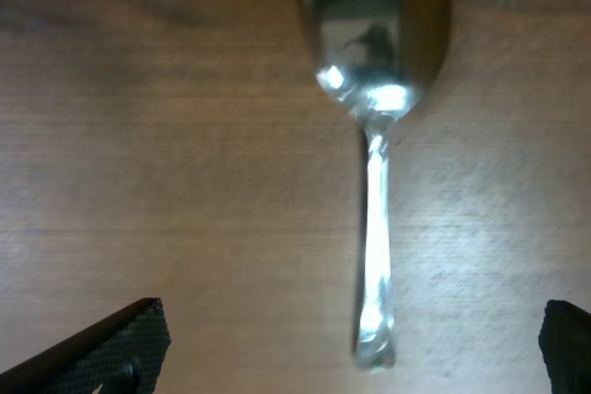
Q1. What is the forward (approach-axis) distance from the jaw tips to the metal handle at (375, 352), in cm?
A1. It's 6 cm.

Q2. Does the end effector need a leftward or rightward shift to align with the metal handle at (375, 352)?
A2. Right for the metal handle at (375, 352).

